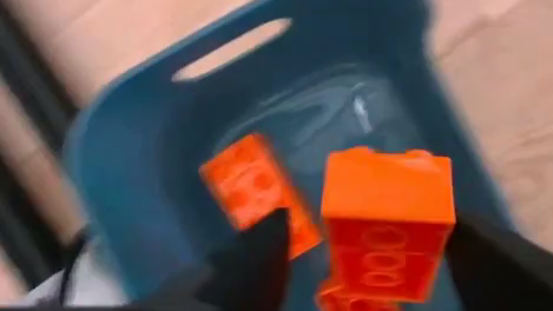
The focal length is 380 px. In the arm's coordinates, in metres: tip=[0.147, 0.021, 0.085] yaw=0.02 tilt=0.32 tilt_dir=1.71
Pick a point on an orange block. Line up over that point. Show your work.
Orange block: pixel (388, 222)
Going straight down, the gripper lands at: (368, 223)
Gap right in the picture ≈ 0.004 m
Gap up in the picture ≈ 0.004 m
Picture right, in the arm's axes = (cos(yaw), sin(yaw)) = (cos(0.02), sin(0.02)) = (1.000, 0.020)
Picture up, in the arm's axes = (-sin(yaw), cos(yaw)) = (-0.020, 1.000)
Move = gap right × picture right + gap up × picture up = 0.004 × (1.000, 0.020) + 0.004 × (-0.020, 1.000) = (0.004, 0.004) m
New position = tip + move = (0.147, 0.021) + (0.004, 0.004) = (0.151, 0.025) m
Length of the move = √(0.004² + 0.004²) = 0.006 m
Lined up before the move (within 0.02 m)? 0.006 < 0.02, so yes
